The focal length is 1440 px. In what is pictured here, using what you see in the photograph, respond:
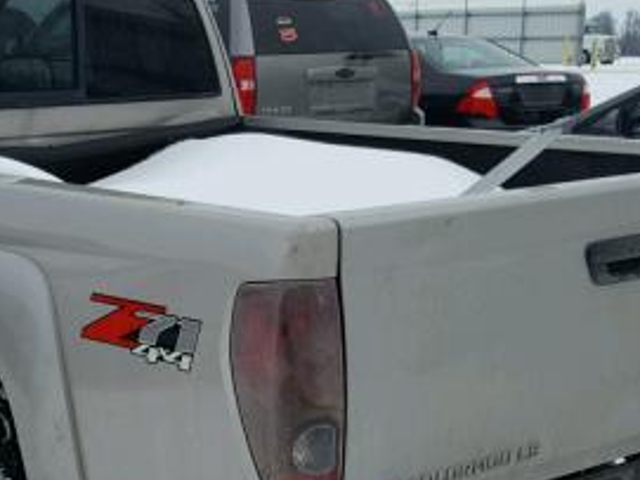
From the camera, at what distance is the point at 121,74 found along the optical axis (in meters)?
4.73

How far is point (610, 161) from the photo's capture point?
411cm

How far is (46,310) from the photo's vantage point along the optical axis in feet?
9.41

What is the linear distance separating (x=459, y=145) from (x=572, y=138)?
1.30ft

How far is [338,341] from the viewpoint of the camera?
2538 millimetres

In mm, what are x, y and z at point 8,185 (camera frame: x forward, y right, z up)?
(3041, -667, 117)

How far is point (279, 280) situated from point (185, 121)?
8.18 feet

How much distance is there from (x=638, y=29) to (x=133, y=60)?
191 feet

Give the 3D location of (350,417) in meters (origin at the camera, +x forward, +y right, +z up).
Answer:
(2.57, 0.05, -0.31)

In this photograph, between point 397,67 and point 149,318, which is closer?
point 149,318

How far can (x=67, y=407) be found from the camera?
2.84m

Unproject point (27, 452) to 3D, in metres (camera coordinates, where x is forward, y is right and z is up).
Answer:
(2.96, -0.61, -0.44)

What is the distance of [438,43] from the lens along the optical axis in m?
15.0

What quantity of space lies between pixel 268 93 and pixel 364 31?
3.69 ft

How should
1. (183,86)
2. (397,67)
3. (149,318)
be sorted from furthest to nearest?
(397,67) → (183,86) → (149,318)

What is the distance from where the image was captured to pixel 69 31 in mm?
4580

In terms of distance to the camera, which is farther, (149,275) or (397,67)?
(397,67)

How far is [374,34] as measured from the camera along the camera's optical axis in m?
11.3

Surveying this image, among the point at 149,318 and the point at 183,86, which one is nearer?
the point at 149,318

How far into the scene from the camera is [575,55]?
134 ft

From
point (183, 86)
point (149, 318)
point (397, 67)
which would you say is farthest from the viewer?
point (397, 67)

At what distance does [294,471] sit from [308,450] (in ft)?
0.15

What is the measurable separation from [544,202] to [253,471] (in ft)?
2.65
